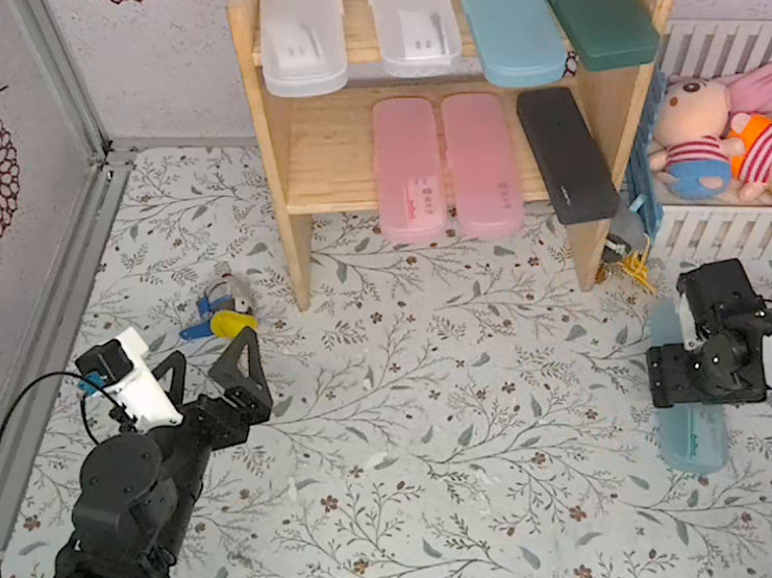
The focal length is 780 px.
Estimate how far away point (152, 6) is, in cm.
108.3
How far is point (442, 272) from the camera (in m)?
1.08
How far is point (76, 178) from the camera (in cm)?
125.8
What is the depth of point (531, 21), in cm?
71.8
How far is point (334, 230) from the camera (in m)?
1.13
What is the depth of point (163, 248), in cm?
110.9
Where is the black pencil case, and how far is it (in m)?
(574, 174), 0.890 m
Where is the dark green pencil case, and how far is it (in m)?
(606, 28), 0.720 m
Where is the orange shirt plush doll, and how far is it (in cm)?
(770, 161), 105.2 cm
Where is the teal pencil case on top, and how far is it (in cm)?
(518, 35), 70.8 cm
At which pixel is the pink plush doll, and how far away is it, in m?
(698, 146), 1.062 m
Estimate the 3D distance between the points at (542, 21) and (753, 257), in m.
0.56
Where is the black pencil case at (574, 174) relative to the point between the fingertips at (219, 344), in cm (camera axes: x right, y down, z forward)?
37.1, -17.2, 13.6
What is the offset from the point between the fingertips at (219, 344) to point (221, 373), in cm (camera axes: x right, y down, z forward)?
2.8, 0.8, -9.7
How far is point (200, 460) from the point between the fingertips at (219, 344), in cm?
12.8
